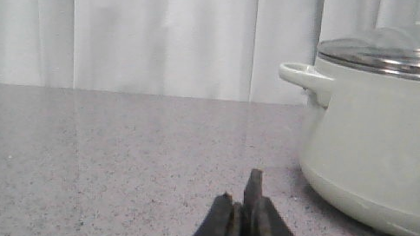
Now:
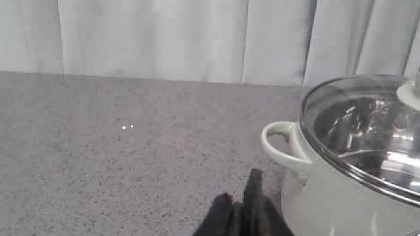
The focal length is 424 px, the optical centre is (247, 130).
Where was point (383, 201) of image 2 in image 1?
[417, 89]
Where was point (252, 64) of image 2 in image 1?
[259, 82]
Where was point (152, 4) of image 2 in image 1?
[164, 20]
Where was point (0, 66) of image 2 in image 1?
[10, 79]
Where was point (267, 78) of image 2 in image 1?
[275, 97]
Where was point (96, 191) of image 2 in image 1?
[101, 157]
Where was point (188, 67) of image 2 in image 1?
[196, 84]
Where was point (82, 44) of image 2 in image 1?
[93, 57]
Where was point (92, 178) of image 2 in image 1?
[96, 149]
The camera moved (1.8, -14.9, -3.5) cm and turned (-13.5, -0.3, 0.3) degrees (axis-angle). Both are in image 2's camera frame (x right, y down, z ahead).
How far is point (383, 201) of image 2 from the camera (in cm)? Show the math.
In image 1: (417, 89)
Lens distortion: small
Without the rotation = (417, 89) rotated by (13.5, 0.3, -0.3) degrees = (428, -17)
Parallax in y = -17 - 201 = -218 px
Pixels from centre = -17 - 130 = -147 px
Depth = (focal length * move down - pixels from centre * move ahead) / parallax = (424 * (-14.9) - (-147) * (-3.5)) / (-218) = (-6317.6 - 514.5) / (-218) = -6832.1 / (-218) = 31.3 cm
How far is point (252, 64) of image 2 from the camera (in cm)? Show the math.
In image 1: (259, 82)
Lens distortion: small
Without the rotation = (259, 82) rotated by (13.5, 0.3, -0.3) degrees = (261, -24)
Parallax in y = -24 - 64 = -88 px
Pixels from centre = -24 - 130 = -154 px
Depth = (focal length * move down - pixels from centre * move ahead) / parallax = (424 * (-14.9) - (-154) * (-3.5)) / (-88) = (-6317.6 - 539) / (-88) = -6856.6 / (-88) = 77.9 cm
